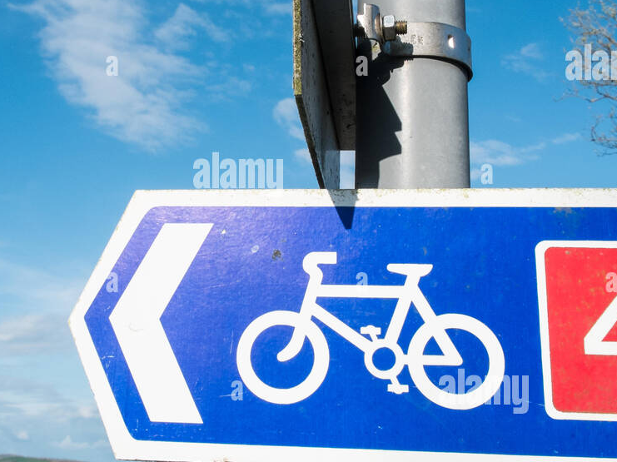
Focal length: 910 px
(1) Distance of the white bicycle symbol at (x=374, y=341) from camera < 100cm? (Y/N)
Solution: Y
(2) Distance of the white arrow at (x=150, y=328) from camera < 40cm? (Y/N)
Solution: N
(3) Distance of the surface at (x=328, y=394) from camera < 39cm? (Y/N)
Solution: N
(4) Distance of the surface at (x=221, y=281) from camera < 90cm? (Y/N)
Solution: Y
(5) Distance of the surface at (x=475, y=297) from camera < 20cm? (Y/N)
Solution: N
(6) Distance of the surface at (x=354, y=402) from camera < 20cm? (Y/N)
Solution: N
